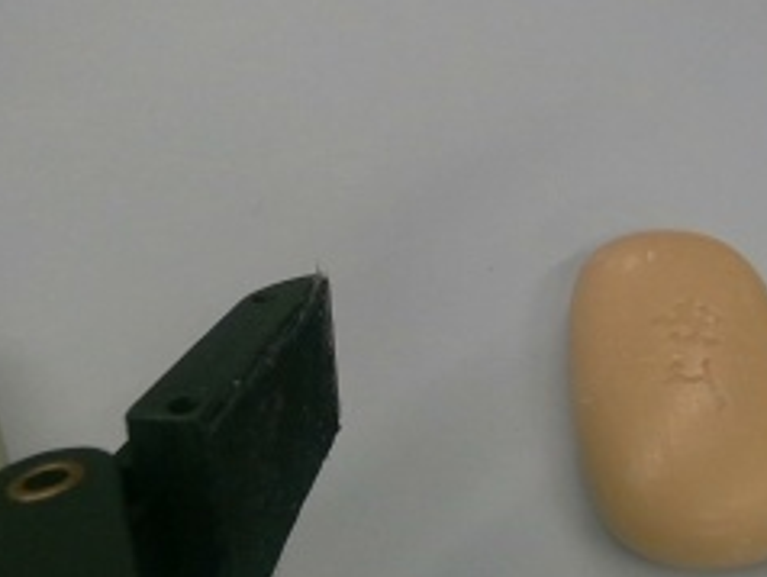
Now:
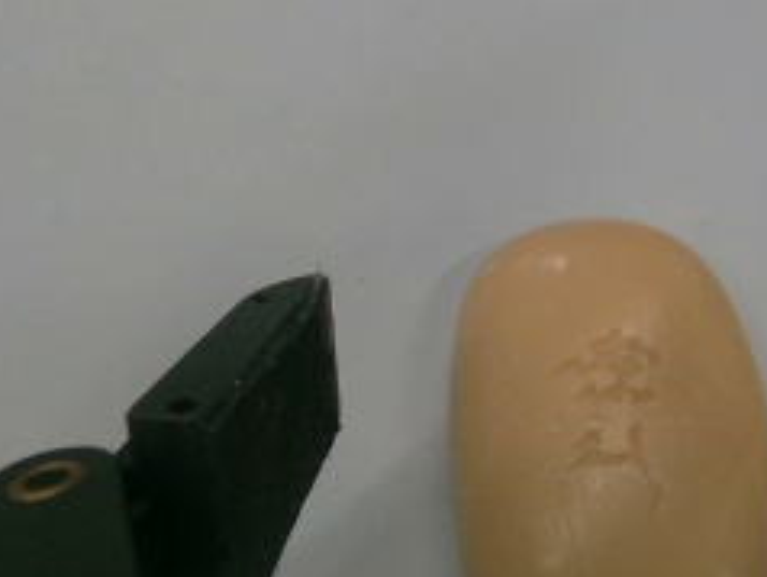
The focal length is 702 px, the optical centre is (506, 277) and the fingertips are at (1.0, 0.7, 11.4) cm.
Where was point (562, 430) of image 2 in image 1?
[655, 360]
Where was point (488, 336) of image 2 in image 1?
[598, 302]
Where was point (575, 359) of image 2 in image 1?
[663, 316]
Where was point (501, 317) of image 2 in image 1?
[607, 289]
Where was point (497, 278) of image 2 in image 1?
[604, 265]
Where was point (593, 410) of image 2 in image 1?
[676, 347]
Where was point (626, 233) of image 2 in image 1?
[695, 239]
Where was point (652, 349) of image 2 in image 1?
[716, 313]
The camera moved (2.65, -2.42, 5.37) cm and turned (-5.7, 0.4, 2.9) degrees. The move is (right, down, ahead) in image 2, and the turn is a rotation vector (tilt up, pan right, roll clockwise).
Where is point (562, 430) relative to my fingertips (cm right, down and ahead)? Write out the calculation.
Match in image 1: (655, 360)
Lens distortion: small
Without the rotation = (655, 360) rotated by (5.7, -0.4, -2.9) degrees = (651, 282)
Parallax in y = 282 − 430 = -148 px
Pixels from centre = 282 − 277 = 5 px
Depth = (focal length × move down − pixels from centre × move ahead) / parallax = (702 × (-2.42) − 5 × 5.37) / (-148) = (-1698.84 − 26.85) / (-148) = -1725.69 / (-148) = 11.7 cm
Right of the camera = (x − centre x) × depth / focal length = (562 − 506) × 11.7 / 702 = 0.9 cm
Down from the camera = (y − centre y) × depth / focal length = (430 − 277) × 11.7 / 702 = 2.5 cm
Offset = (right, down, depth) − fingertips = (0.9, 2.5, 11.7) − (1.0, 0.7, 11.4) = (-0.1, 1.8, 0.3) cm
Is that point where the fingertips would close? no
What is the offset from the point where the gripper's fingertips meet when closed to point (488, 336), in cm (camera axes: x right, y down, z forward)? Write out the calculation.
Match in image 1: (598, 302)
Lens distortion: small
Without the rotation = (598, 302) rotated by (5.7, -0.4, -2.9) degrees = (593, 228)
Parallax in y = 228 − 336 = -108 px
Pixels from centre = 228 − 277 = -49 px
Depth = (focal length × move down − pixels from centre × move ahead) / parallax = (702 × (-2.42) − (-49) × 5.37) / (-108) = (-1698.84 − (-263.13)) / (-108) = -1435.71 / (-108) = 13.3 cm
Right of the camera = (x − centre x) × depth / focal length = (488 − 506) × 13.3 / 702 = -0.3 cm
Down from the camera = (y − centre y) × depth / focal length = (336 − 277) × 13.3 / 702 = 1.1 cm
Offset = (right, down, depth) − fingertips = (-0.3, 1.1, 13.3) − (1.0, 0.7, 11.4) = (-1.3, 0.4, 1.9) cm
Is that point where the fingertips would close? no
